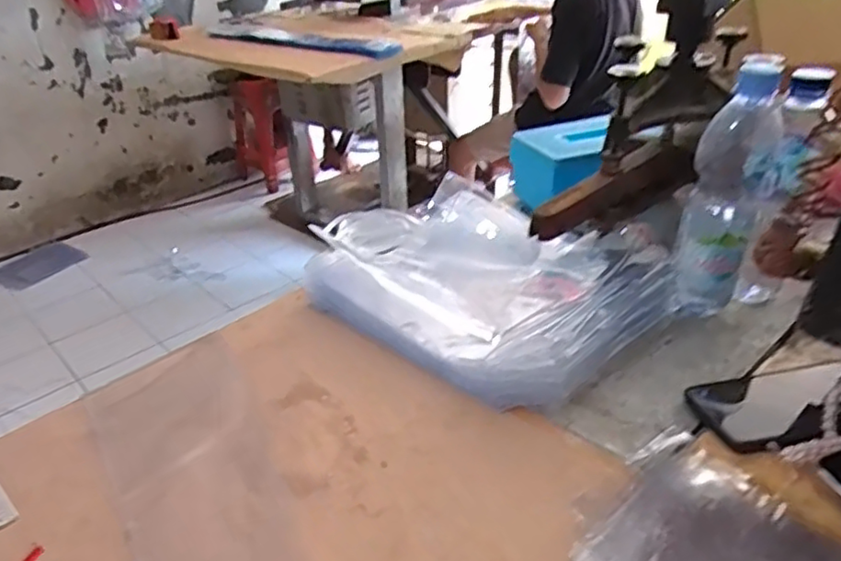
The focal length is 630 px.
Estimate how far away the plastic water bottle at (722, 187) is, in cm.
60.2
